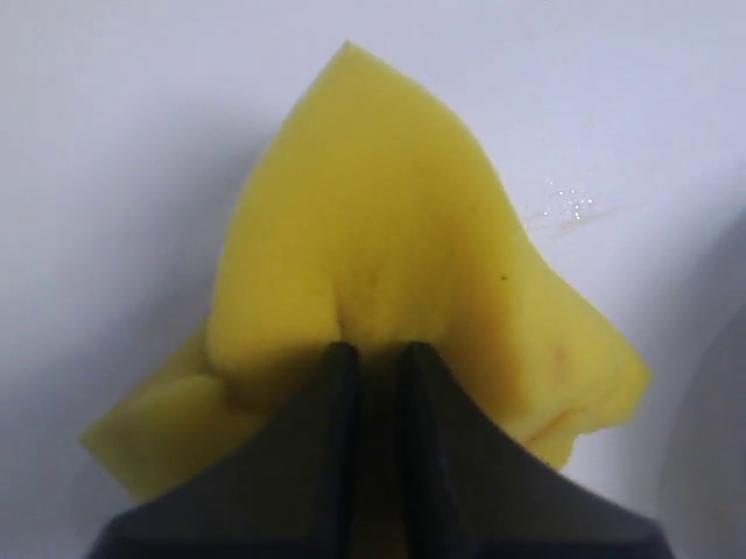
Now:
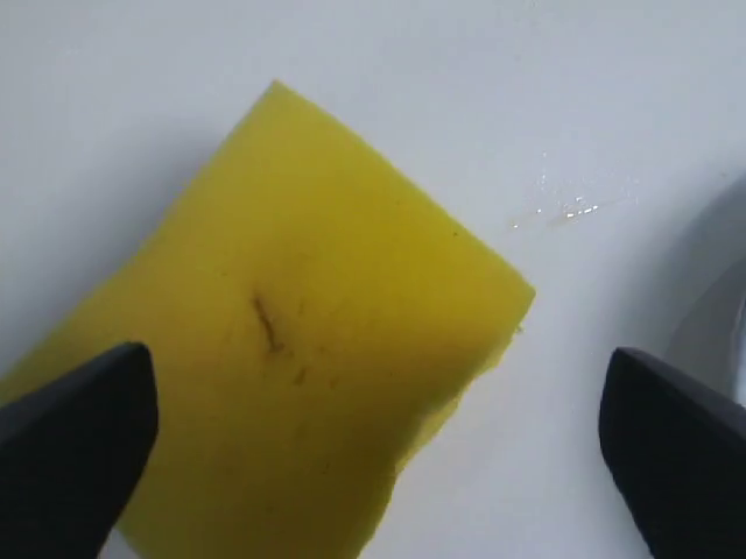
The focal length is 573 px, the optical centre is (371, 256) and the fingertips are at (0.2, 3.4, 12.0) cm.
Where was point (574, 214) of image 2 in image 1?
[586, 218]
